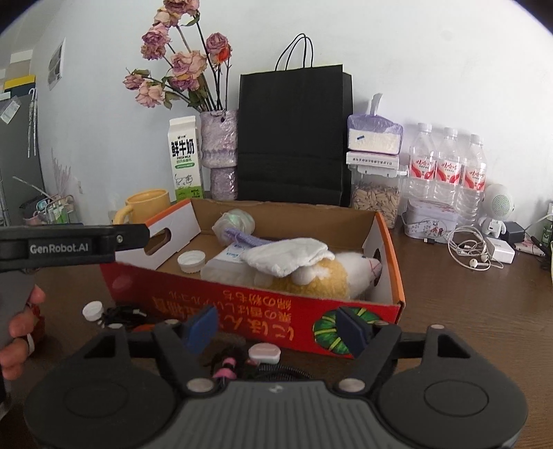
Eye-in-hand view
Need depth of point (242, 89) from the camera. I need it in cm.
The camera is 50.5 centimetres from point (242, 89).
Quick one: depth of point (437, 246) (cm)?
It's roughly 41.3 centimetres from the lens.
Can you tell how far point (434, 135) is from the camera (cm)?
Point (434, 135) sits about 43.9 centimetres away.
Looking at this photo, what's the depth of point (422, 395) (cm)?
Roughly 4.6 centimetres from the viewpoint.
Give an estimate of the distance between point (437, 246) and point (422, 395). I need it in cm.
That's roughly 45.4 centimetres.
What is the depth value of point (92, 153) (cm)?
106.9 centimetres from the camera.
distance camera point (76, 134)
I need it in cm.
It's 109.6 centimetres away.
